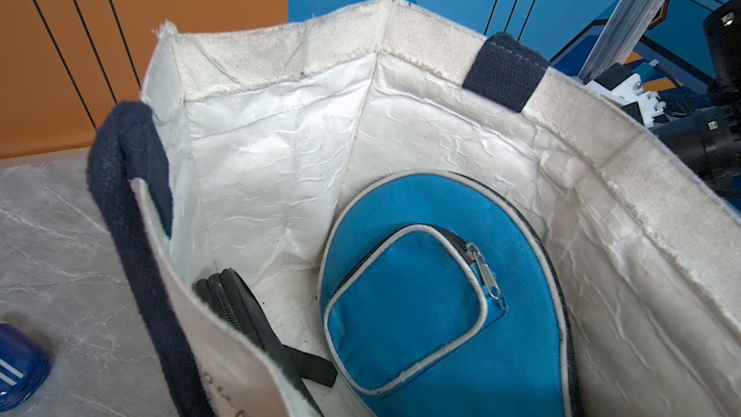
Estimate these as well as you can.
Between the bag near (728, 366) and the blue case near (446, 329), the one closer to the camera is the bag.
